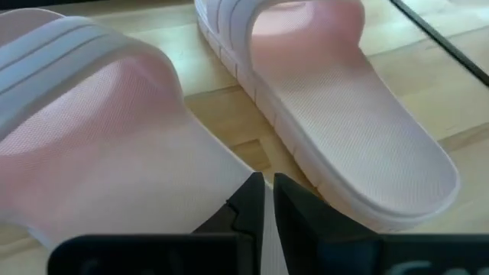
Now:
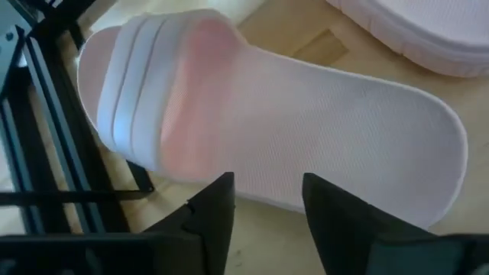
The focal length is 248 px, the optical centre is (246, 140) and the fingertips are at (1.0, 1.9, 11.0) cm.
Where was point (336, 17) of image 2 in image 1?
[268, 133]
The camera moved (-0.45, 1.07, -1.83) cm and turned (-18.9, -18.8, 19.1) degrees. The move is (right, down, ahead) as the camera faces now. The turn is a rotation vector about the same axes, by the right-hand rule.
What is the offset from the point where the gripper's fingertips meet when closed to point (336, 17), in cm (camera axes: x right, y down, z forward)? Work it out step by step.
Match in image 1: (268, 133)
Lens distortion: small
With the camera's turn undone = (268, 133) rotated by (18.9, 18.8, -19.1) degrees = (341, 20)
Parallax in x = 341 - 336 = 5 px, too small to triangulate
Estimated depth: about 16.8 cm
Right of the camera = (x - centre x) * depth / focal length = (336 - 246) * 16.8 / 248 = 6.1 cm
Down from the camera = (y - centre y) * depth / focal length = (17 - 140) * 16.8 / 248 = -8.3 cm
Offset = (right, down, depth) - fingertips = (6.1, -8.3, 16.8) - (1.0, 1.9, 11.0) = (5.1, -10.2, 5.8) cm
Between the fingers? no
